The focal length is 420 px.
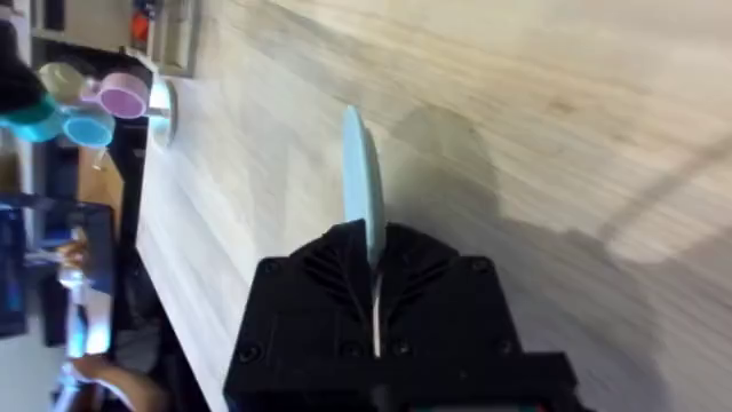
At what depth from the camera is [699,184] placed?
0.525 feet

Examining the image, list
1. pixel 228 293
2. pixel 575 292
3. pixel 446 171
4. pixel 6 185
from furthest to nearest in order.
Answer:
pixel 6 185
pixel 228 293
pixel 446 171
pixel 575 292

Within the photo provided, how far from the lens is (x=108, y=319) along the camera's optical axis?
1.26 meters

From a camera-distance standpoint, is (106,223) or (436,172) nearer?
(436,172)

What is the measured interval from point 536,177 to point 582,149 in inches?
1.00

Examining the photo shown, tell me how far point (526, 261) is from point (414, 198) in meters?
0.08

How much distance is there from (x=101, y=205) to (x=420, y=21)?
1298 millimetres

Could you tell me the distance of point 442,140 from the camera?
248 mm

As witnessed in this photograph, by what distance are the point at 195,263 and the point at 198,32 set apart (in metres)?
0.30

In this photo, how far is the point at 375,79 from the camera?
286 millimetres

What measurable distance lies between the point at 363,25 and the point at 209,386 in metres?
0.49

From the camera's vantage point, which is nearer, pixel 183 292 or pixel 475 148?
pixel 475 148

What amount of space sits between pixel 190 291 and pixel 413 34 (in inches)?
19.08

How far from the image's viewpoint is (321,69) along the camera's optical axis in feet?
1.09

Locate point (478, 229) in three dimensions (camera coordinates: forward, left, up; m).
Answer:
(0.235, -0.060, -0.017)

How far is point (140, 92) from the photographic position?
51.1 centimetres

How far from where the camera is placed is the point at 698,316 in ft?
0.54

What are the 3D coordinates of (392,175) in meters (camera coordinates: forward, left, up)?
(0.281, -0.014, 0.016)

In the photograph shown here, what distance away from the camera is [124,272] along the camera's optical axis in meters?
1.23

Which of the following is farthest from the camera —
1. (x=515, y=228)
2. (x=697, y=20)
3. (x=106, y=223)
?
(x=106, y=223)

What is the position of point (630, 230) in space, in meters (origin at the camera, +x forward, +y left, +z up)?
(0.179, -0.111, -0.013)

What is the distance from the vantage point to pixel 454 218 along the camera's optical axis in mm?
246

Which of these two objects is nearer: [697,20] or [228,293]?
[697,20]
